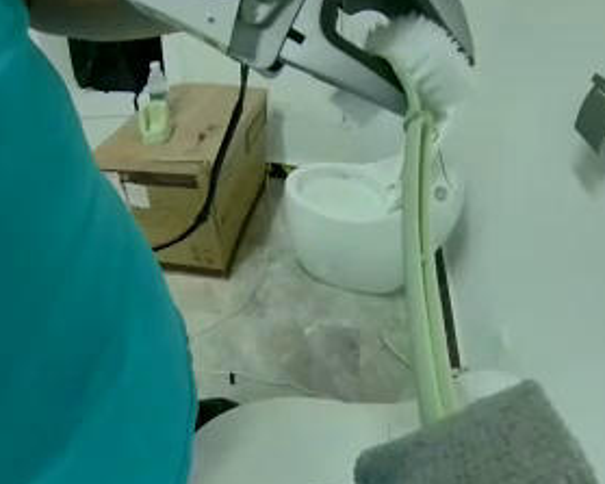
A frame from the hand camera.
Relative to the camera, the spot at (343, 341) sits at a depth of 49.8 in.
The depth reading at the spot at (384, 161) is 54.9 in.
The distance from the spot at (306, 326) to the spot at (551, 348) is 36.2 in.
